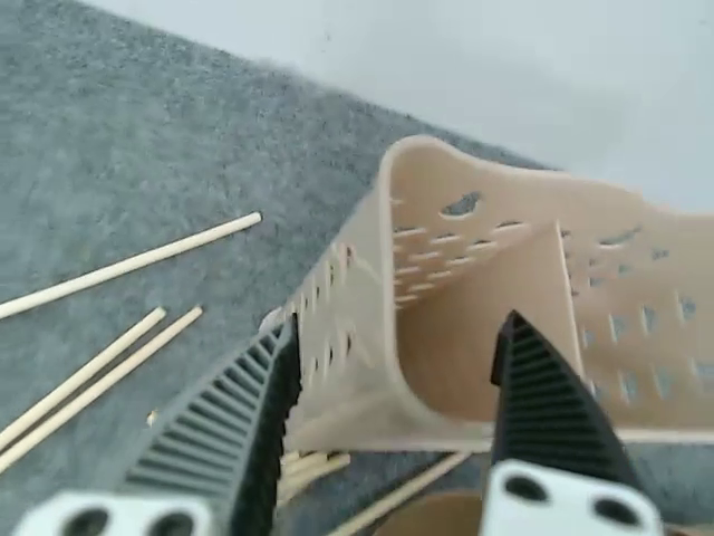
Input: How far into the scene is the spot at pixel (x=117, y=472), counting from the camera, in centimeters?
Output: The depth is 8.2 cm.
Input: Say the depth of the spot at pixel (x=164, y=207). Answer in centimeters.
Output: It's 26.1 cm away.
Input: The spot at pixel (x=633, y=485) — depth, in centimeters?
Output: 7.7 cm from the camera.
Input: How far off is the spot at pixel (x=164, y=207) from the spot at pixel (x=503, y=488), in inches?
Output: About 9.1 in apart.
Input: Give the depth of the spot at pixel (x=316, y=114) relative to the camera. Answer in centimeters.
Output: I'd say 31.8 cm.
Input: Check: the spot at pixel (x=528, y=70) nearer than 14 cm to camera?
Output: No.
